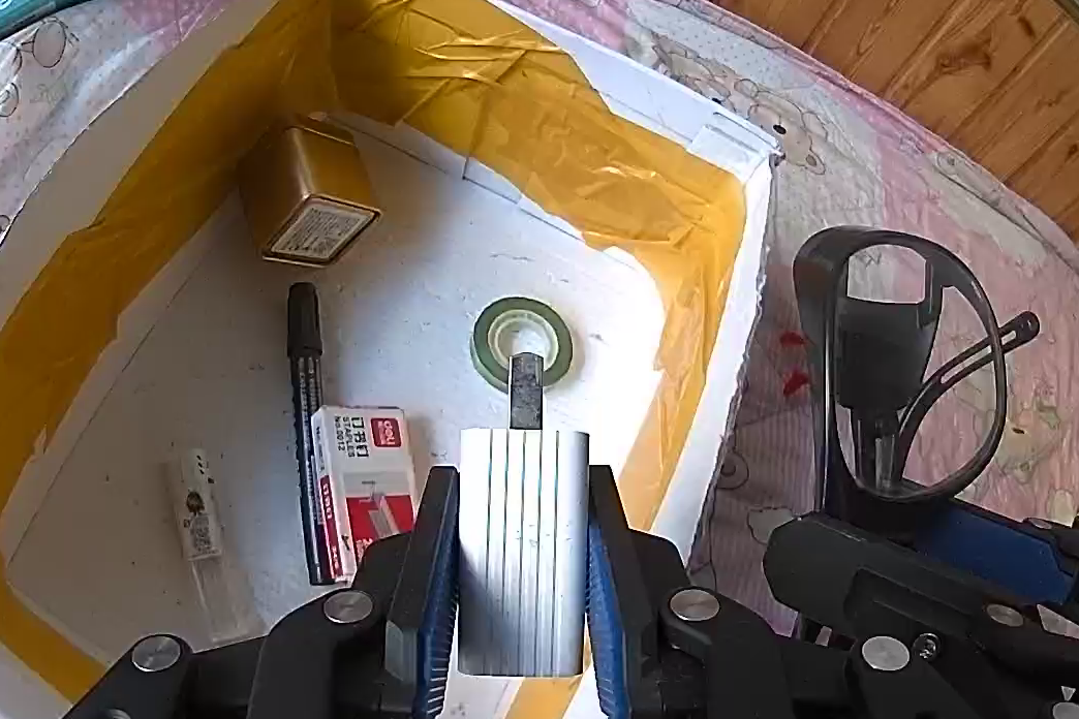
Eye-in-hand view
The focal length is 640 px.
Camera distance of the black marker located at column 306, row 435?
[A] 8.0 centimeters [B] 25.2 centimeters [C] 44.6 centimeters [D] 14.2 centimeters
[B] 25.2 centimeters
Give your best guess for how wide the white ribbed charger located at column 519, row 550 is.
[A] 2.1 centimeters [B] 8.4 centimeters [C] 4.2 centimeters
[A] 2.1 centimeters
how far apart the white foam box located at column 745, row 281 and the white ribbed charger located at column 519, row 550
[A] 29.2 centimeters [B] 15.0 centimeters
[B] 15.0 centimeters
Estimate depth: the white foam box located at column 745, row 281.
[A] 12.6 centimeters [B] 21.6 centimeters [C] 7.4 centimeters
[B] 21.6 centimeters
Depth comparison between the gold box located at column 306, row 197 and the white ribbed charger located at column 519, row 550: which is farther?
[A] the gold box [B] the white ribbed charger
[A] the gold box
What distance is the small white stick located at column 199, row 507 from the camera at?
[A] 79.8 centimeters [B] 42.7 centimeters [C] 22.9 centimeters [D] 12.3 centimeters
[C] 22.9 centimeters
